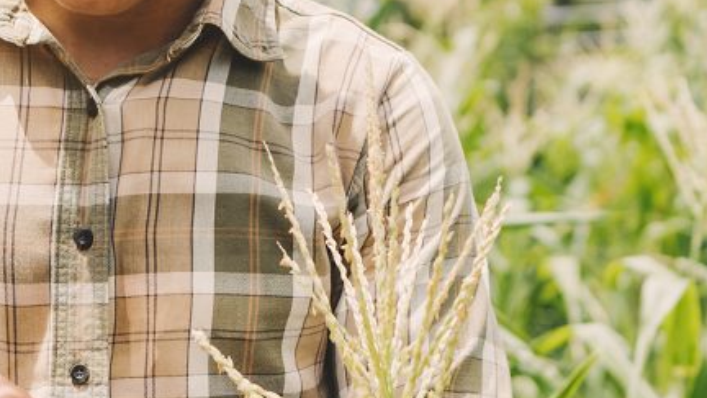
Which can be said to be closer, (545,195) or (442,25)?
(545,195)

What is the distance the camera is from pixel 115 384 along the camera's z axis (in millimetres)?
1189

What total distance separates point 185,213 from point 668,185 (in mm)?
1849

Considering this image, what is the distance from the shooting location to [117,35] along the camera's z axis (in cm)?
126

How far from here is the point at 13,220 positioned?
1186 mm

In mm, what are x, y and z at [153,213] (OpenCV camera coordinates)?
(-188, 14, 1206)

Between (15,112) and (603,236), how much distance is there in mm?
2135

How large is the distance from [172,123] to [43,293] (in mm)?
198

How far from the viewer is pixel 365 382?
0.85 metres

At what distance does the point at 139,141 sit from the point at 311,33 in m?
0.21

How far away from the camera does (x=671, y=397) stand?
6.30 ft

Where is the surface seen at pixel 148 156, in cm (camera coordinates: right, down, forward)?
(-19, -4, 121)

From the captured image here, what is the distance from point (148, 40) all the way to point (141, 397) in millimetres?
350

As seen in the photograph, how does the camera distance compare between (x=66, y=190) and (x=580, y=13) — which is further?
(x=580, y=13)

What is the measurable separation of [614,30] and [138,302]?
17.1ft

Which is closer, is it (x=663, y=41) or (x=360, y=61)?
(x=360, y=61)

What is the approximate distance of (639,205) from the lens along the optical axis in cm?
285

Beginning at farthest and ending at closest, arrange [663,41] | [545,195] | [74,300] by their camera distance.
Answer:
[663,41]
[545,195]
[74,300]

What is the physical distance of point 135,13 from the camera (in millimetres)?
1266

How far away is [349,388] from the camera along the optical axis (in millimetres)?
1191

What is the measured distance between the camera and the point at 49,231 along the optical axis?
118 centimetres

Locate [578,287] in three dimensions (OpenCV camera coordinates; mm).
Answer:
(366, 143, 2114)

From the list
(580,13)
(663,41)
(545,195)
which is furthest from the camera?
(580,13)
